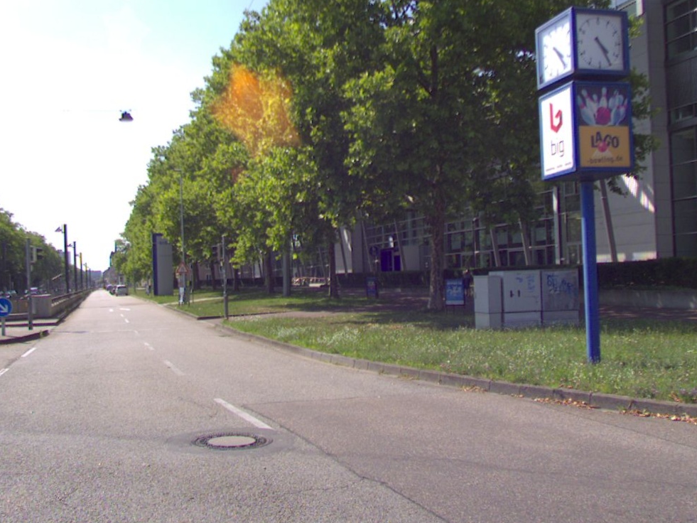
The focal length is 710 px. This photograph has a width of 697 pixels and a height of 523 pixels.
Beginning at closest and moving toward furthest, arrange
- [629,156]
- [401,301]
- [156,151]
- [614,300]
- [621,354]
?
1. [629,156]
2. [621,354]
3. [614,300]
4. [401,301]
5. [156,151]

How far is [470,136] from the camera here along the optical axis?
20.0m

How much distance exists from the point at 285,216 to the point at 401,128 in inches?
257

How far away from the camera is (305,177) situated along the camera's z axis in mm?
23189

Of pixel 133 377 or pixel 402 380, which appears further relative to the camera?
pixel 133 377

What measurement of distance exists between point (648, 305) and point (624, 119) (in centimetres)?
1676

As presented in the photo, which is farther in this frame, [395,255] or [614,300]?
[395,255]

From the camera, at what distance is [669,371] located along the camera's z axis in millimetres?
9983

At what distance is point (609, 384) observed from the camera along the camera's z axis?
9.37 meters

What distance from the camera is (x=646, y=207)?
41.8 metres

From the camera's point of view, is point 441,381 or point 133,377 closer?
point 441,381

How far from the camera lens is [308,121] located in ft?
69.0

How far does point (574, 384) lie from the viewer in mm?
9536

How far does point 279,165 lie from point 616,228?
2803 cm

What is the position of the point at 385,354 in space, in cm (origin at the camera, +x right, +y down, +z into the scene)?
(65, 161, 1267)

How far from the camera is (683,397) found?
27.9 feet

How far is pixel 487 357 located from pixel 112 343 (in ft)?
44.6

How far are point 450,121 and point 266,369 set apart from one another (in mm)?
11035

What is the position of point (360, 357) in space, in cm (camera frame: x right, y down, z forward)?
(20, 172, 1325)

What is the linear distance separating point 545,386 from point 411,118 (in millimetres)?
11709

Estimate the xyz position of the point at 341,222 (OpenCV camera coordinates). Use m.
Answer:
(-0.29, -1.34, 24.98)

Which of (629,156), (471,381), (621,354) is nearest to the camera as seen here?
(471,381)

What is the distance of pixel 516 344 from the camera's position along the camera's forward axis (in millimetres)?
14129
